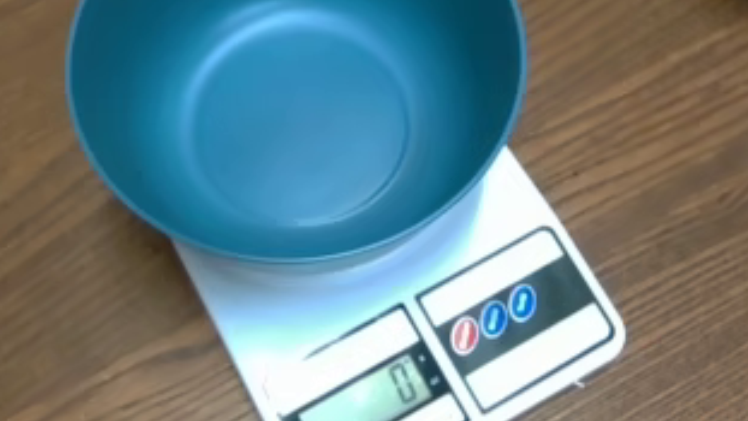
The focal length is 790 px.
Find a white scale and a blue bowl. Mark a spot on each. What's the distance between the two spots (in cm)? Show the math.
White scale: at (398, 350), depth ≈ 32.5 cm
Blue bowl: at (301, 49), depth ≈ 35.5 cm
Offset in the image plane ≈ 13.7 cm
Depth offset = 35.5 - 32.5 = 3.0 cm
Straight-line distance = √(offset in the image plane² + depth offset²) = √(13.7² + 3.0²) = 14.0 cm
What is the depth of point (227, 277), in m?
0.337
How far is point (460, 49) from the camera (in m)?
0.321
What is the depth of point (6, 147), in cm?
39.0
